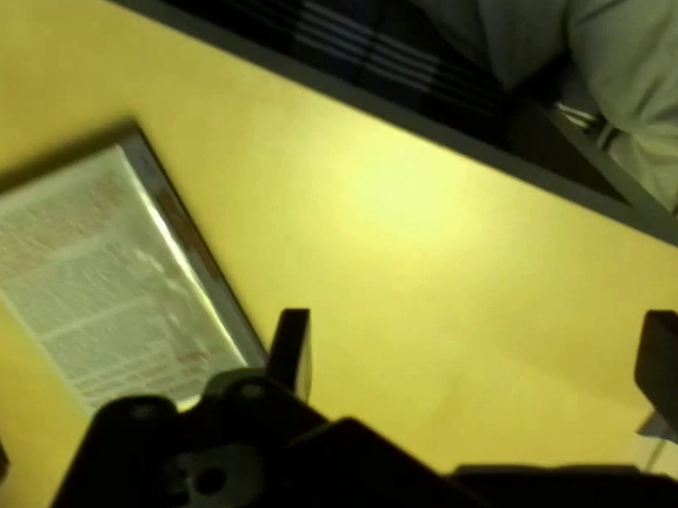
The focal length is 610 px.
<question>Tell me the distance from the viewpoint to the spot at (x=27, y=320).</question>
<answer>33.7 centimetres</answer>
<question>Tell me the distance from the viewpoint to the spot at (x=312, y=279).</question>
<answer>34.6 centimetres</answer>
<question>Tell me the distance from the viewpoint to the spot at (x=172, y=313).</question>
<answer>32.8 centimetres</answer>
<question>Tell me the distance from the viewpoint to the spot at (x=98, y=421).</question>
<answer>10.5 centimetres</answer>
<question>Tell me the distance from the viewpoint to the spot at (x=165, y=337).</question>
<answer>33.5 centimetres</answer>
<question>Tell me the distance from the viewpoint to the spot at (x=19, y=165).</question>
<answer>33.0 centimetres</answer>
